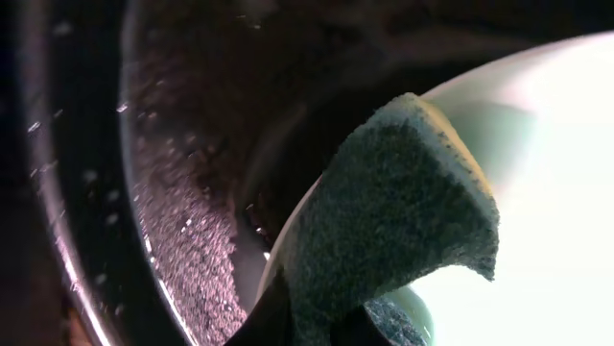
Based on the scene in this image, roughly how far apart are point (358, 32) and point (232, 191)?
58mm

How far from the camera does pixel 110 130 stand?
9.5 centimetres

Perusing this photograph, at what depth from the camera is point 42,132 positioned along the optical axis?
0.095 metres

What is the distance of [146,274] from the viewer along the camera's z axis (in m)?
0.101

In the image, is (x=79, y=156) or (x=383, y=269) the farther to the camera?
(x=79, y=156)

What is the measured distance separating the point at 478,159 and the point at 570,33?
0.038 m

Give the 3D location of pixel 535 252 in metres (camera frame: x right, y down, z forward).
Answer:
(0.074, 0.026, 0.100)

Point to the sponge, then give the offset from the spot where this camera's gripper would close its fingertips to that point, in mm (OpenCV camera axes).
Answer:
[393, 221], offset (21, -22, -20)

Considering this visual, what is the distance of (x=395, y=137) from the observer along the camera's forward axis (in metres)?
0.078

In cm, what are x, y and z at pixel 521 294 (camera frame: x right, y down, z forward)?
(7.2, 4.1, 10.5)

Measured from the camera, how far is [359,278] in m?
0.074

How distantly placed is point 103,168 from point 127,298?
0.146 feet

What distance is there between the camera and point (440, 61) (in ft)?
0.269

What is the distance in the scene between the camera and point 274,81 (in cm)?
8.9

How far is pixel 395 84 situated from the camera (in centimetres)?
8.4

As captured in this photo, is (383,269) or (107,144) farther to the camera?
(107,144)

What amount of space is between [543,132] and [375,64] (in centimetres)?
5.2
